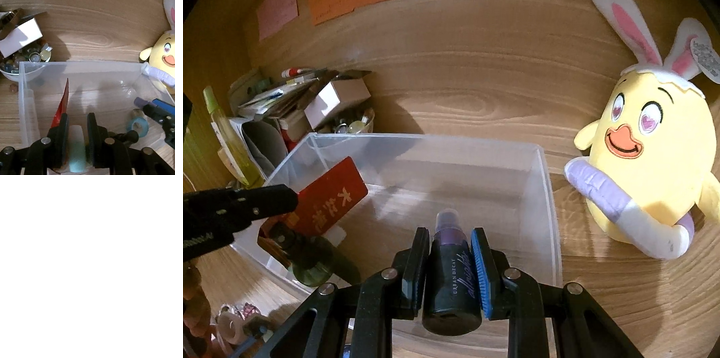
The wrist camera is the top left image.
quick check: the spot at (72, 100) or the white box at (18, 39) closer to cam?
(A) the spot at (72, 100)
(B) the white box at (18, 39)
(B)
Figure out the depth difference between the spot at (159, 37) and the closer spot at (42, 91)
(A) 7 centimetres
(B) 13 centimetres
(B)
What's the depth of the spot at (149, 53) in this frame?
(A) 35 centimetres
(B) 51 centimetres
(A)
